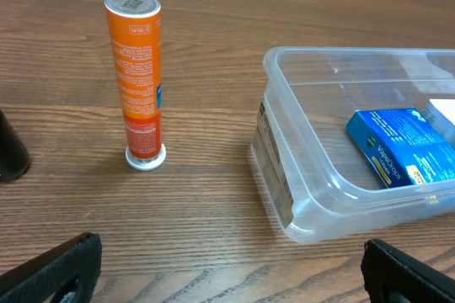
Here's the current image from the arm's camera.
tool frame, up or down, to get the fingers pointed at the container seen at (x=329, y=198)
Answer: down
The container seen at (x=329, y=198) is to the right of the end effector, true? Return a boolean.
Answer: true
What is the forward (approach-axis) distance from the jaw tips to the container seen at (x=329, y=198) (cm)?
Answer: about 6.0 centimeters
